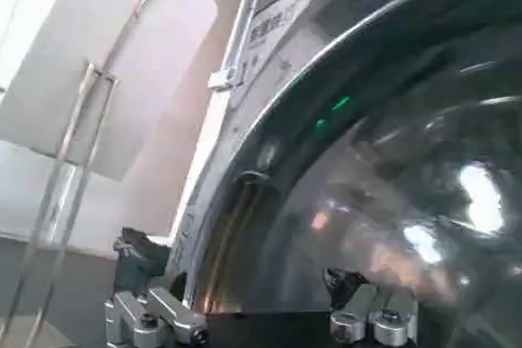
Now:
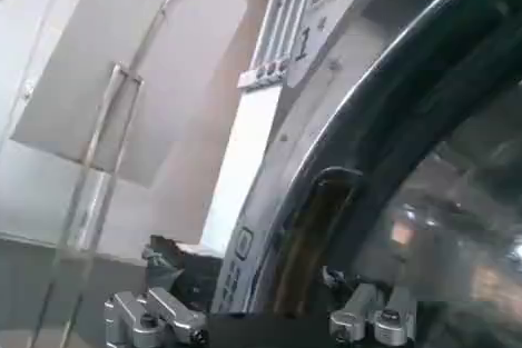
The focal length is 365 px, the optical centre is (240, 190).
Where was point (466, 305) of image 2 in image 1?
[337, 261]
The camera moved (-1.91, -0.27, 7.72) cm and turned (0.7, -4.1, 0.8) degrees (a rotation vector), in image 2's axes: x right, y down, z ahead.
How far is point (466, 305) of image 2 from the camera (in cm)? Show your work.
In image 1: (337, 261)
Lens distortion: small
Without the rotation = (337, 261) rotated by (-0.7, 4.1, -0.8) degrees = (367, 266)
Shift in x = 367 - 466 = -99 px
Pixels from centre = 367 - 240 = 127 px
Depth = (focal length * move right - pixels from centre * move ahead) / shift = (365 * (-1.91) - 127 * 7.72) / (-99) = (-697.15 - 980.44) / (-99) = -1677.59 / (-99) = 16.9 cm
